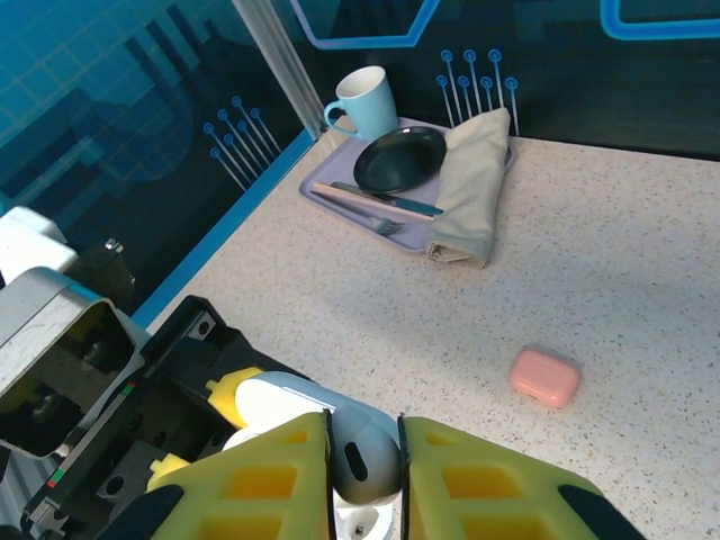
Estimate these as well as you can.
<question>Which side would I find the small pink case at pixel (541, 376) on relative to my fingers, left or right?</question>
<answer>right</answer>
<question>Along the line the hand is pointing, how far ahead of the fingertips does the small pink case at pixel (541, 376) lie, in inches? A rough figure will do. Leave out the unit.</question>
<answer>10</answer>
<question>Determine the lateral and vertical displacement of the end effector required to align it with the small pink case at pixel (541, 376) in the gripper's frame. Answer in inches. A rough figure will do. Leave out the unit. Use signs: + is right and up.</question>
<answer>[7, -8]</answer>
